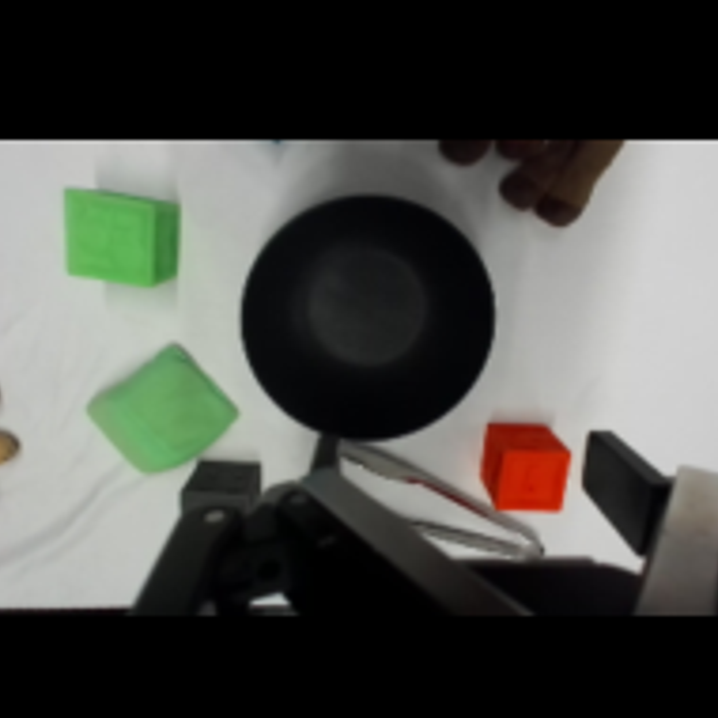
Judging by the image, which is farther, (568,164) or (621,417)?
(621,417)

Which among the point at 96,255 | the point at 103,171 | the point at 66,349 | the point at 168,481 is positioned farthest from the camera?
the point at 168,481

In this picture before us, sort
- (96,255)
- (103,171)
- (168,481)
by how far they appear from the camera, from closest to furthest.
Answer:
(96,255)
(103,171)
(168,481)

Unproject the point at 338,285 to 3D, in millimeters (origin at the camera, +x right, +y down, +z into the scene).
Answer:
(-16, -58, 368)

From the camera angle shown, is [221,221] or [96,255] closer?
[96,255]

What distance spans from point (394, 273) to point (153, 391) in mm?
211

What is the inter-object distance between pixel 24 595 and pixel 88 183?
15.55 inches

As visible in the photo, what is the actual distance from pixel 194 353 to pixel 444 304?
20.8cm

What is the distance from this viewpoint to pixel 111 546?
0.432 m

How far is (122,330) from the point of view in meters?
0.379

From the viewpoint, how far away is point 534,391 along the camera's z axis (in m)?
0.398

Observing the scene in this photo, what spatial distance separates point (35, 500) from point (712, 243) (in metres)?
0.624

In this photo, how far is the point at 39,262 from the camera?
1.194 ft

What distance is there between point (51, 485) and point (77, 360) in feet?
0.410

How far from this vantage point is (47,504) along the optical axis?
419 mm

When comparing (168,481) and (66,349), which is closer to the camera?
(66,349)

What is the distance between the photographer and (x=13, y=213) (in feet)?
1.163

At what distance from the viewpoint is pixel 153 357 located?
15.14 inches

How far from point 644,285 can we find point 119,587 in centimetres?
55.7

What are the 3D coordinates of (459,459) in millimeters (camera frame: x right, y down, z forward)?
(92, 92, 413)

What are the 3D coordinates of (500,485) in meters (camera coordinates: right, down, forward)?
(0.114, 0.102, 0.358)

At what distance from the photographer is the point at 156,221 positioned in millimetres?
313

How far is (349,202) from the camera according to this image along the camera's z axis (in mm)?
300
